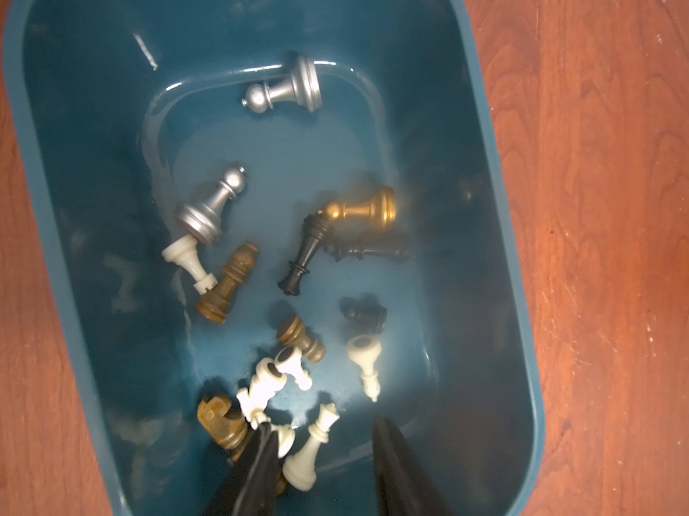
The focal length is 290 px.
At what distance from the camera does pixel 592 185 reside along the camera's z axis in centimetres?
21.5

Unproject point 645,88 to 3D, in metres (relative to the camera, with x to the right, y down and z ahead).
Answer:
(0.220, -0.116, 0.225)

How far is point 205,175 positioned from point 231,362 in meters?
0.10

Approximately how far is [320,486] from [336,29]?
23.1 centimetres

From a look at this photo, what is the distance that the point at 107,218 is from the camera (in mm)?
114

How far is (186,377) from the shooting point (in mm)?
147

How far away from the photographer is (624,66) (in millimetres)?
222

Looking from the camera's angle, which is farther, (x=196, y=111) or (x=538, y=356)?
(x=538, y=356)

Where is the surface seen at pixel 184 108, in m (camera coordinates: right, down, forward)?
(-0.087, -0.076, 0.154)

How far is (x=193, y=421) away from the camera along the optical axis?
0.14 metres

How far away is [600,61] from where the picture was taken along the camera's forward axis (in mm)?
218

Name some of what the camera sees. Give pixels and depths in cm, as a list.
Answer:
- smooth teal storage box (499, 187): 12.1 cm

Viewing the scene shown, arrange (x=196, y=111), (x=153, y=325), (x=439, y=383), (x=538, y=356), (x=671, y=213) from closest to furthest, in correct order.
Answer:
(x=153, y=325) < (x=196, y=111) < (x=439, y=383) < (x=538, y=356) < (x=671, y=213)

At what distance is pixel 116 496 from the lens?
0.09 meters

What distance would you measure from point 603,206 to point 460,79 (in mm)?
169

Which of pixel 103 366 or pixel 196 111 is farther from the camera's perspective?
pixel 196 111

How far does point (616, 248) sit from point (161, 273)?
300mm

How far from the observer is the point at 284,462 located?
15.9cm
